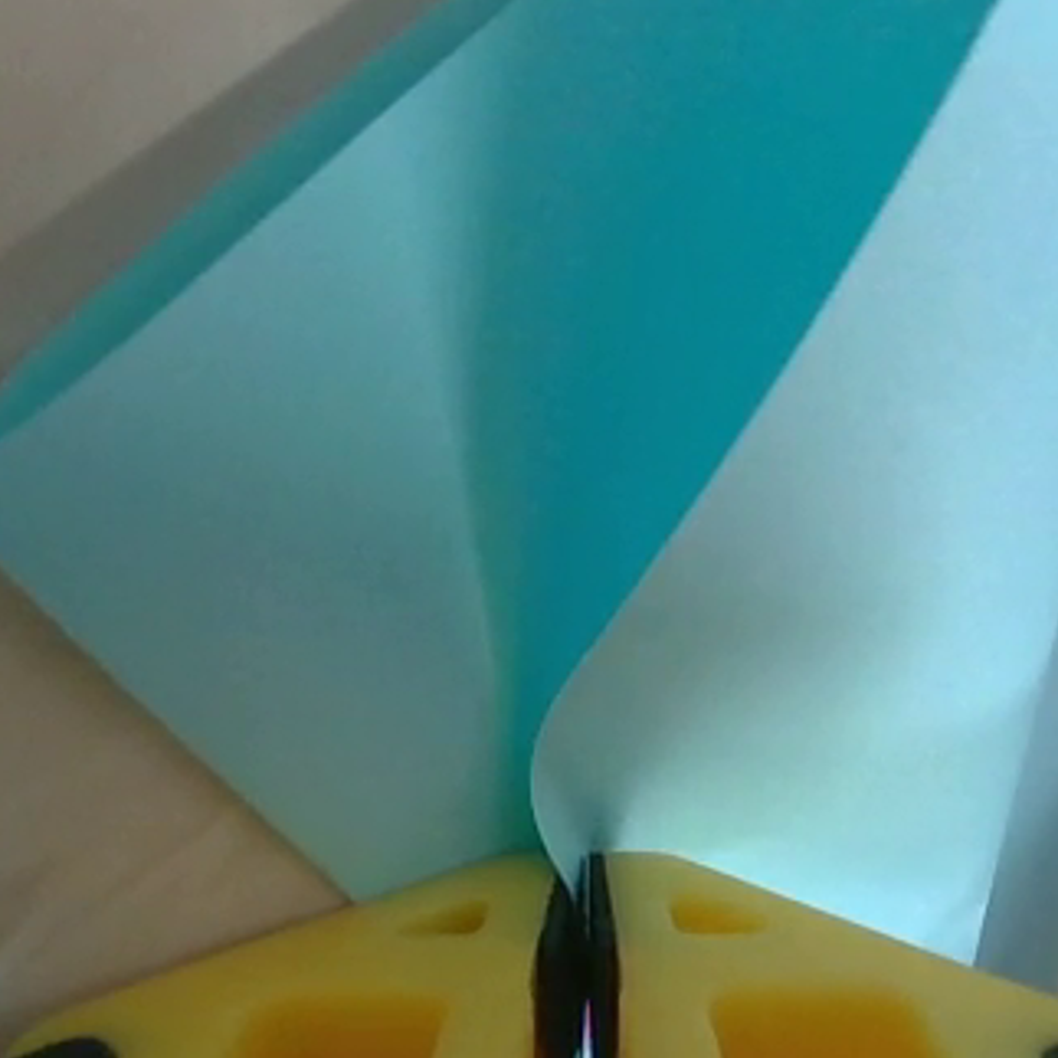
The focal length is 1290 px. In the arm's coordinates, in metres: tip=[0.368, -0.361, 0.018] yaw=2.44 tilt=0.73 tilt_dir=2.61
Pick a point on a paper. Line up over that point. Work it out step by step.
Paper: pixel (656, 414)
Where the gripper would land: (557, 896)
Offset right in the picture: about 0.003 m
Offset up in the picture: about 0.039 m
Picture right, in the arm's axes = (cos(yaw), sin(yaw)) = (cos(2.44), sin(2.44)) = (-0.764, 0.645)
Picture up, in the arm's axes = (-sin(yaw), cos(yaw)) = (-0.645, -0.764)
Move = offset right * picture right + offset up * picture up = 0.003 * (-0.764, 0.645) + 0.039 * (-0.645, -0.764) = (-0.027, -0.028) m
Goal = tip + move = (0.368, -0.361) + (-0.027, -0.028) = (0.341, -0.389) m
Distance to move = sqrt((-0.027)^2 + (-0.028)^2) = 0.039 m
Lined up before the move (within 0.02 m)? 0.039 >= 0.02, so no
